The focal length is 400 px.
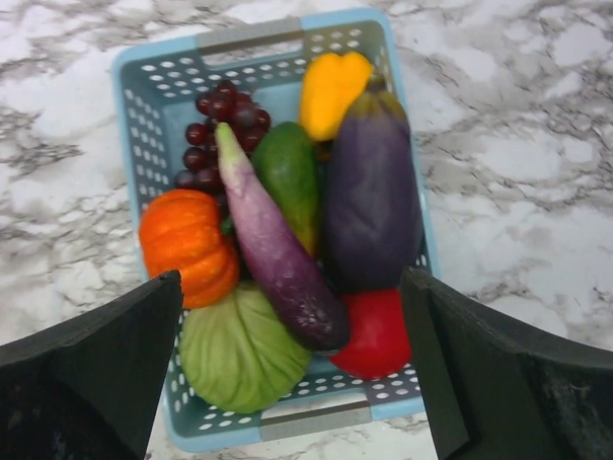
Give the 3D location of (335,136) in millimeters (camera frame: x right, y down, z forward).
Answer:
(20, -65, 274)

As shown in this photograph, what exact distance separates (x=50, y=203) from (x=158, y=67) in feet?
0.57

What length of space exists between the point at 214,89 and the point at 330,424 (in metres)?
0.29

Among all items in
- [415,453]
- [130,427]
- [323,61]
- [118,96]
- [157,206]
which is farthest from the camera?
[415,453]

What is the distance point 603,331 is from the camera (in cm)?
36.5

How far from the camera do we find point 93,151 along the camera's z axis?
0.37 metres

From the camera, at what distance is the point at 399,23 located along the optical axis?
0.38m

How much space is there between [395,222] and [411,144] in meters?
0.06

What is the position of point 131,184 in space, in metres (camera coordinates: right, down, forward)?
(-0.127, -0.033, 0.287)

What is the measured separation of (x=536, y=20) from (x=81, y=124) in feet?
1.47

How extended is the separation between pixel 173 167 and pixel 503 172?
0.31 metres

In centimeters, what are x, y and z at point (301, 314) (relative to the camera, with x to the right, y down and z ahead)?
(-0.3, 5.5, 26.0)

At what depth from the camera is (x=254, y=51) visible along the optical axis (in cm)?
31.3

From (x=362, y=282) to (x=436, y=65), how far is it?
23.6 centimetres

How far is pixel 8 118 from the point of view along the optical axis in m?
0.37

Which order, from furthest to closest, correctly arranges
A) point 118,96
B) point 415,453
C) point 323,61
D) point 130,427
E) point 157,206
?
point 415,453, point 323,61, point 118,96, point 157,206, point 130,427

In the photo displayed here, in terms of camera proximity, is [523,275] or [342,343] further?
[523,275]

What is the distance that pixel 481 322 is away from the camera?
0.09 m

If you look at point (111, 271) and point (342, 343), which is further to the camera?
point (111, 271)

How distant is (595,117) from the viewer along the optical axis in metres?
0.38

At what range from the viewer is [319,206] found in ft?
0.96

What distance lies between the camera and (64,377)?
0.08 m
